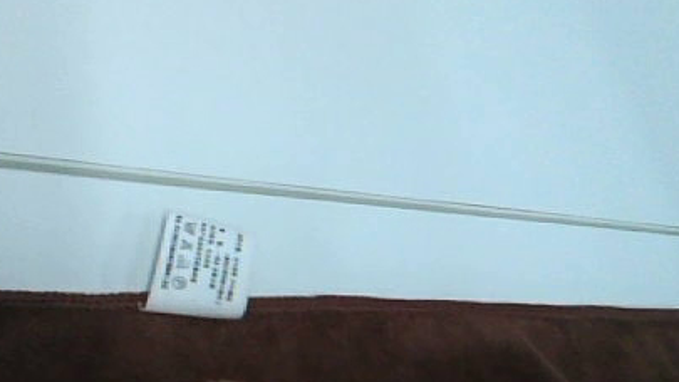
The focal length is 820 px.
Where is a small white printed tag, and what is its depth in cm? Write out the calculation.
Location: (196, 265)
Opposite edges: (154, 260), (248, 280)
Size in the image = sqrt((248 - 154)^2 + (280 - 260)^2) = 96 px
Actual size: about 2.8 cm
Depth = focal length * actual size / size in the image = 820 * 2.8 / 96 = 23.9 cm
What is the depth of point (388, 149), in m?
0.28
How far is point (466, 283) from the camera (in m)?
0.27
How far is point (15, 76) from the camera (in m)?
0.23
